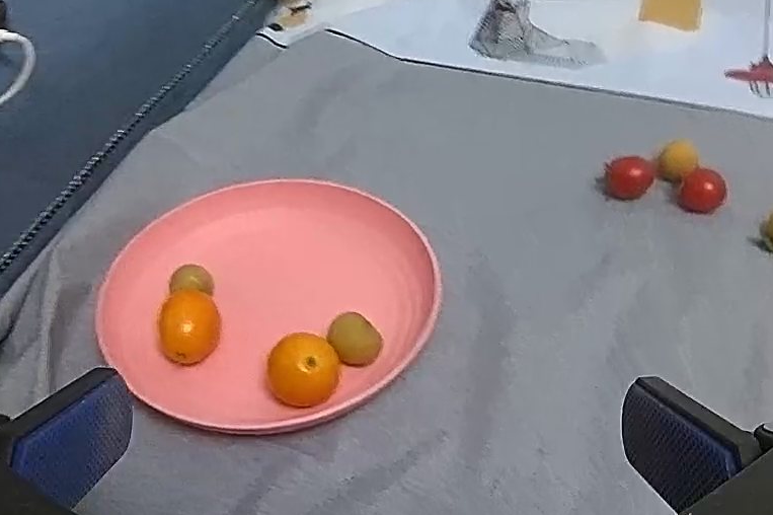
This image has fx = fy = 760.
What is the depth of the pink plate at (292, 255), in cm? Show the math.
Real size ≈ 19.8 cm
Edges: (97, 306), (439, 306)
Apparent size = 439 - 97 = 342 px
Distance from the camera = focal length * real size / apparent size = 760 * 19.8 / 342 = 44.0 cm
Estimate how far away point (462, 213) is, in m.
0.512
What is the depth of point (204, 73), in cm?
66.4
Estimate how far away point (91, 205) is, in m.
0.489
